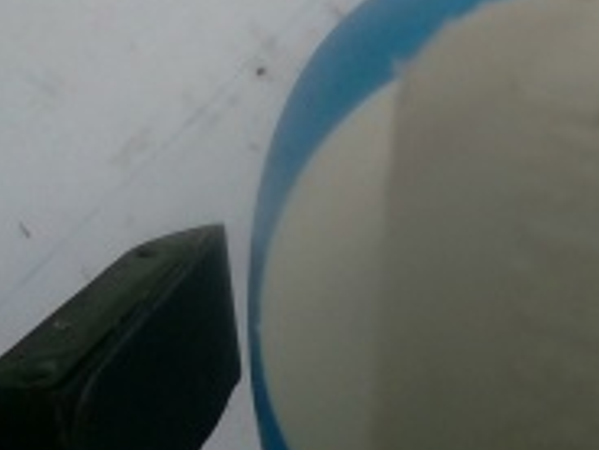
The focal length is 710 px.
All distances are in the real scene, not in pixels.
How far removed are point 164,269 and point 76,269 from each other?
173 mm

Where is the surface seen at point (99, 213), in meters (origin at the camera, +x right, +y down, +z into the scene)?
(-0.064, -0.004, 0.252)

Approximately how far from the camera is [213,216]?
0.797 feet

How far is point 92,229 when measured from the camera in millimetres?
252

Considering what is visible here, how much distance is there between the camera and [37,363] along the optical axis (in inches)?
2.79

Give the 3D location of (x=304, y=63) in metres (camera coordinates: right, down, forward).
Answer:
(0.002, -0.053, 0.237)

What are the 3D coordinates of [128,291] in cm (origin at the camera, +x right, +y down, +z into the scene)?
(-1.8, 0.7, 8.5)

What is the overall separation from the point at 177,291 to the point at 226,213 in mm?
156

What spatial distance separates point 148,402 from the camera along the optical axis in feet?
0.262

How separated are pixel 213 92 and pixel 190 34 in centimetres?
2.1

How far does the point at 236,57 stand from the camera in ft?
0.796

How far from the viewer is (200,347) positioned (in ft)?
0.310

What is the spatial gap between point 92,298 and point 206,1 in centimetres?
18.0

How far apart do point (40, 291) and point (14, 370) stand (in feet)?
0.636

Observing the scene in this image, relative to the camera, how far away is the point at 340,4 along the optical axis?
235mm

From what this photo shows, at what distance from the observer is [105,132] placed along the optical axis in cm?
25.2

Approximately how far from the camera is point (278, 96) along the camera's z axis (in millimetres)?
239
